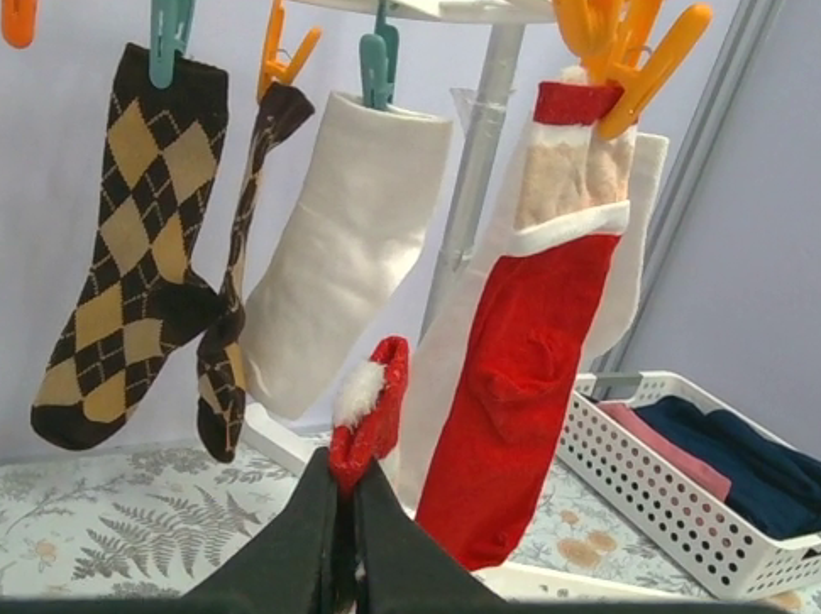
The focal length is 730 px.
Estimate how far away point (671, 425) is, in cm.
84.4
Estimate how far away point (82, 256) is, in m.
0.569
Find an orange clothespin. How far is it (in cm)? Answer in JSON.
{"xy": [275, 70], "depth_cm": 43.6}
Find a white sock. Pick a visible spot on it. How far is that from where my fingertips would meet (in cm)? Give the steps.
Where the fingertips would meet: at (350, 466), depth ≈ 14.9 cm
White sock: at (349, 247), depth ≈ 47.6 cm
Ahead = object depth − fingertip depth = 47.6 − 14.9 = 32.7 cm
Right of the fingertips ≈ -0.5 cm
Down from the fingertips ≈ -10.2 cm
Total distance = √(ahead² + right² + down²) = √(32.7² + (-0.5)² + (-10.2)²) = 34.3 cm
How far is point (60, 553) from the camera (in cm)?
52.3
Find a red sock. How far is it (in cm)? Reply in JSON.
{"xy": [539, 303], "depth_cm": 32.8}
